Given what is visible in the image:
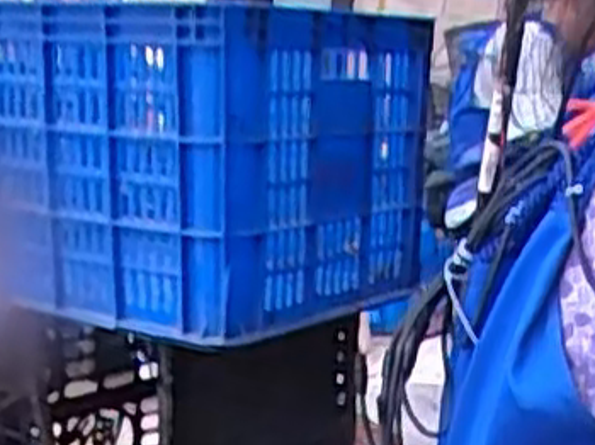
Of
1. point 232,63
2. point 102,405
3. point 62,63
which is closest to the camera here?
point 232,63

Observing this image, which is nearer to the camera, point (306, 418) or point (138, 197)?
point (138, 197)

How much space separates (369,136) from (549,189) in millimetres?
361

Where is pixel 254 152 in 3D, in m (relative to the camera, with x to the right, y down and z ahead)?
(-0.039, -0.064, 1.051)

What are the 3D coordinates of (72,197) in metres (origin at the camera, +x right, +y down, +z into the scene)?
(-0.221, -0.024, 1.160)

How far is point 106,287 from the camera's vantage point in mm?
1141

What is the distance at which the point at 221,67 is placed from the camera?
100.8 cm

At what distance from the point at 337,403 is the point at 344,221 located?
25.6 centimetres

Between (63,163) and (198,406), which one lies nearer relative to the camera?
(63,163)

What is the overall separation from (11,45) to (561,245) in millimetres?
618

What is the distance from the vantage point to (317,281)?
46.03 inches

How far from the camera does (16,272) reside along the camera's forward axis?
1.22m

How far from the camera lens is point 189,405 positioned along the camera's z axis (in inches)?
50.06

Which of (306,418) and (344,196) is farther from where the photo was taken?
(306,418)

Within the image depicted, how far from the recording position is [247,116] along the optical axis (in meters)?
1.09

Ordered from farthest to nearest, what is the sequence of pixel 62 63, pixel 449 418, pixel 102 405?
pixel 102 405, pixel 62 63, pixel 449 418

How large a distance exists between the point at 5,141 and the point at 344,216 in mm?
353

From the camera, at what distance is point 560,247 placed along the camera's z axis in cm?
79.2

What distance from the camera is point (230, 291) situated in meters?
1.08

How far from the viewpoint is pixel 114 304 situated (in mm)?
1134

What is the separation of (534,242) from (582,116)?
0.10 m

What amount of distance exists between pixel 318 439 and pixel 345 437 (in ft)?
0.14

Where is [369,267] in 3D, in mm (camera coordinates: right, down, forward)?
(80, 50, 1265)
